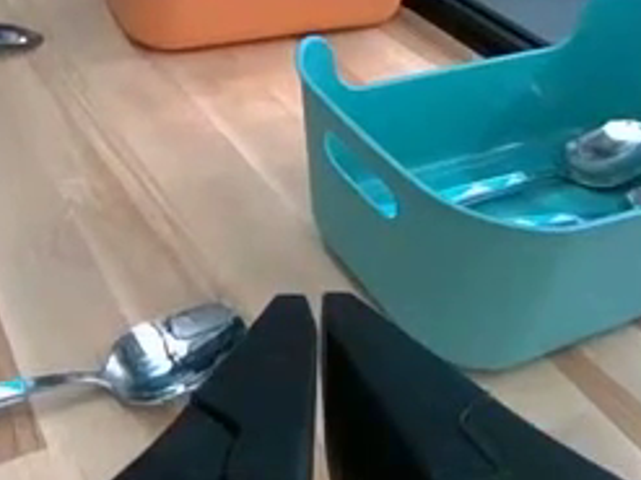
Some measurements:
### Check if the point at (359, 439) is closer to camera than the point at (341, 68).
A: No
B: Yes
B

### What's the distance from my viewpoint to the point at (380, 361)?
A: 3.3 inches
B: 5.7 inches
A

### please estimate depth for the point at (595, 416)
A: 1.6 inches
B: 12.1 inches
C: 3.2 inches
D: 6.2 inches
B

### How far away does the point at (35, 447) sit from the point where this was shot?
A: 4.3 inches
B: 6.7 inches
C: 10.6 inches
C

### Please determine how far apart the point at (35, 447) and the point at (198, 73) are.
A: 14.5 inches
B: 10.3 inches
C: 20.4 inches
B

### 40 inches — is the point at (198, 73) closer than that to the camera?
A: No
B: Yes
B

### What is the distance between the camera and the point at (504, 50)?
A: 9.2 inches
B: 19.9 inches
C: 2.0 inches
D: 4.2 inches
B

